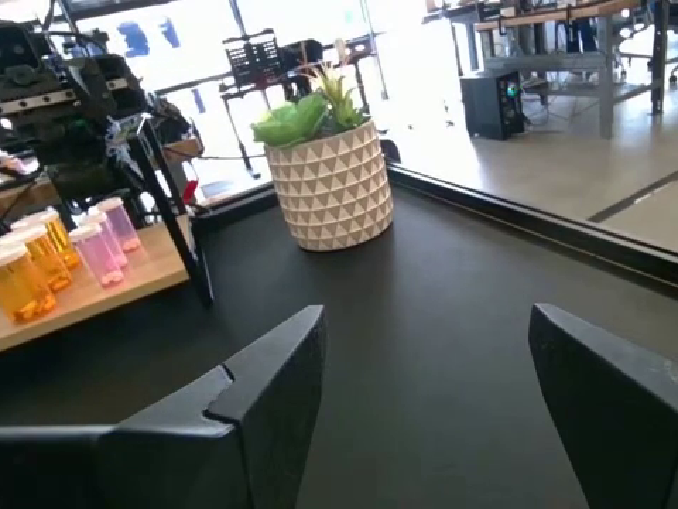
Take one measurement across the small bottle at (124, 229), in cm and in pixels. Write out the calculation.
Actual size ≈ 6.2 cm
Endpoints: (106, 200), (136, 247)
Size in pixels = √((136 - 106)² + (247 - 200)²) = 56 px
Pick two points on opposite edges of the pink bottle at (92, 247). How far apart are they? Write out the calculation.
Actual size ≈ 6.4 cm
Endpoints: (83, 227), (111, 286)
Size in pixels = √((111 - 83)² + (286 - 227)²) = 65 px
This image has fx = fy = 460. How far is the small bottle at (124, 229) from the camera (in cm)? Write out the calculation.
Depth = focal length × actual size / size in pixels = 460 × 6.2 / 56 = 50.9 cm
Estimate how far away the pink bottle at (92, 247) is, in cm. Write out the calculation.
Depth = focal length × actual size / size in pixels = 460 × 6.4 / 65 = 45.3 cm
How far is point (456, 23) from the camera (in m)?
3.81
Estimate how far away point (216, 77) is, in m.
3.37
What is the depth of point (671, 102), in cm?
326.1
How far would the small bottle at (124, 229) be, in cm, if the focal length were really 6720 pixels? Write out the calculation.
Depth = focal length × actual size / size in pixels = 6720 × 6.2 / 56 = 744.0 cm
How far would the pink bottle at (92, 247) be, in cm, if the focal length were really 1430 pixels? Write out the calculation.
Depth = focal length × actual size / size in pixels = 1430 × 6.4 / 65 = 140.8 cm
